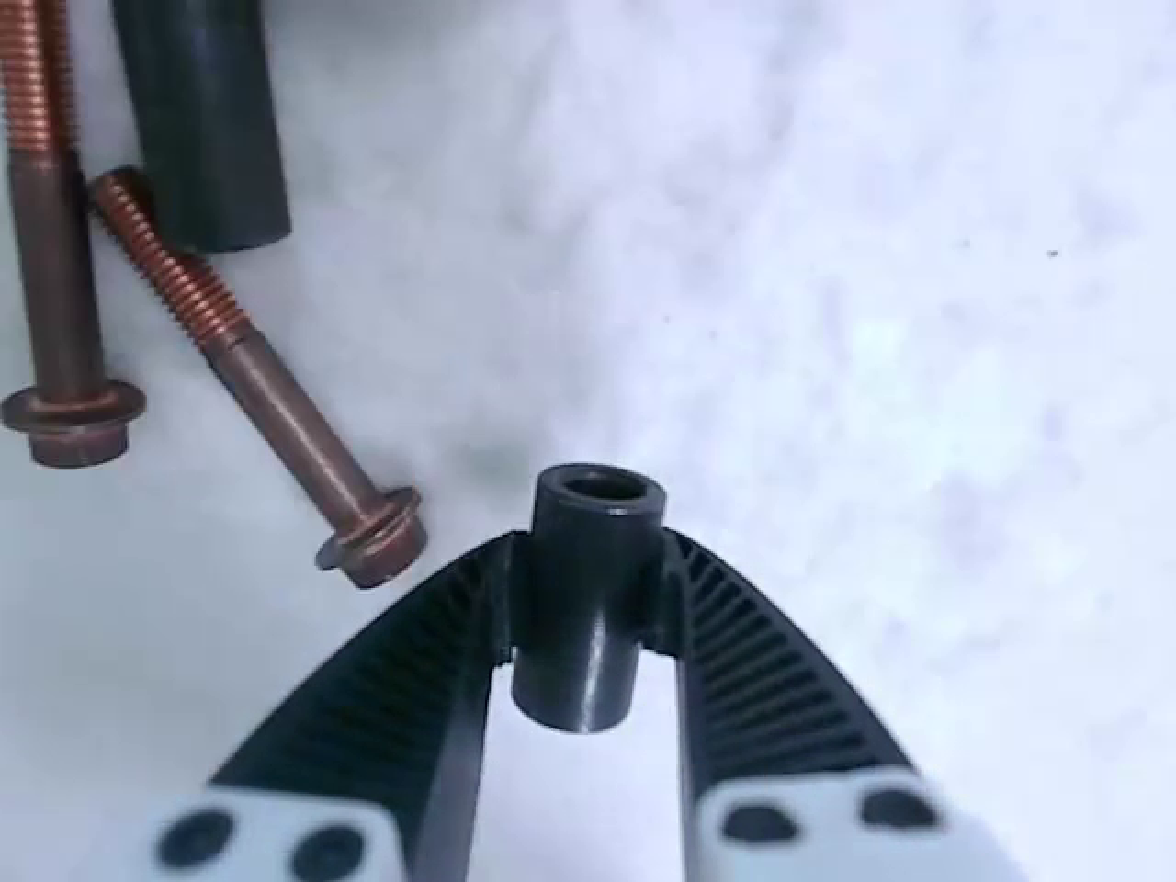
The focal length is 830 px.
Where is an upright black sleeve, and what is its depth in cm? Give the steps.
Pixel: (592, 588)
Edge pixels: (564, 729), (602, 466)
Apparent size = √((602 − 564)² + (729 − 466)²) = 266 px
Real size ≈ 3.9 cm
Depth = focal length × real size / apparent size = 830 × 3.9 / 266 = 12.2 cm
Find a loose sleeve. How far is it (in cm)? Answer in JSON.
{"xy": [199, 120], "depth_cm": 10.5}
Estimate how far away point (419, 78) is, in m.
0.12
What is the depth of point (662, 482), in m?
0.14
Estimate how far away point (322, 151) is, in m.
0.12
